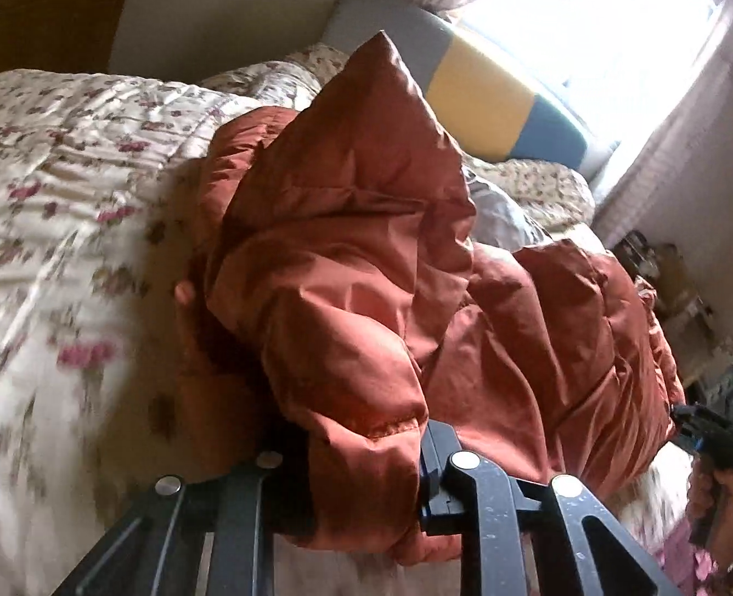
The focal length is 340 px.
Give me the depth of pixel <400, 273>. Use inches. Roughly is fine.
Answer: roughly 4 inches
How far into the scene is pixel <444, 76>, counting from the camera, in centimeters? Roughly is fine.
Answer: roughly 90 centimeters
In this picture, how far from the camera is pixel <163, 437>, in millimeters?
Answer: roughly 112 millimeters
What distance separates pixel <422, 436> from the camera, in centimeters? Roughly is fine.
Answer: roughly 9 centimeters
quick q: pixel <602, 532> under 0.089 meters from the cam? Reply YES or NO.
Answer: YES
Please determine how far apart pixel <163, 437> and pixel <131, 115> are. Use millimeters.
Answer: roughly 341 millimeters
